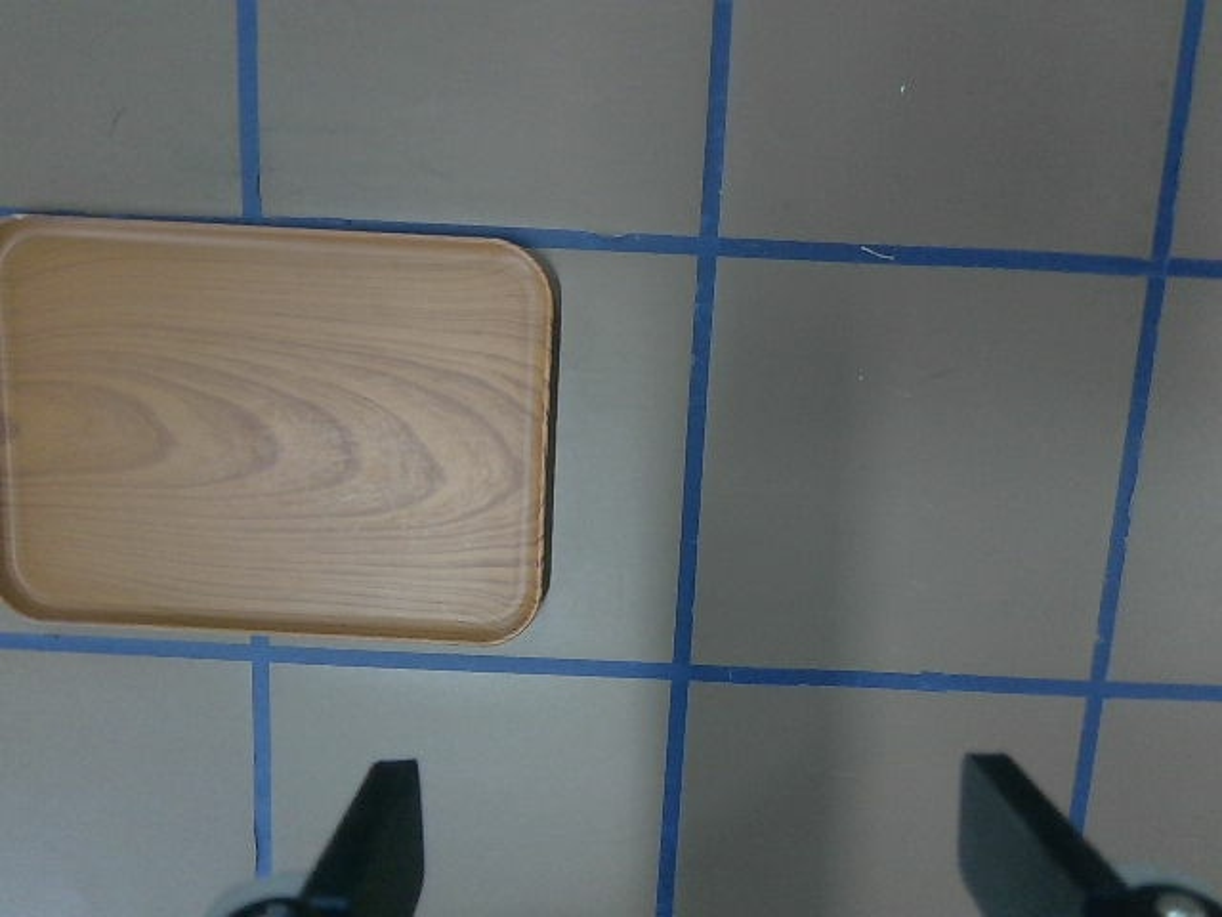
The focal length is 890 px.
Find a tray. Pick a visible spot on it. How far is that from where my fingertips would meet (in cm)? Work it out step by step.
Where the fingertips would meet: pixel (684, 779), depth ≈ 16.0 cm
Tray: pixel (270, 428), depth ≈ 49.1 cm
Forward = object depth − fingertip depth = 49.1 − 16.0 = 33.1 cm
Right of the fingertips ≈ -20.4 cm
Down from the fingertips ≈ -7.6 cm
Straight-line distance = √(forward² + right² + down²) = √(33.1² + (-20.4)² + (-7.6)²) = 39.6 cm
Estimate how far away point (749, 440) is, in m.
0.49
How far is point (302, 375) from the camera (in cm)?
48.6
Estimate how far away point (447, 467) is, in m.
0.49
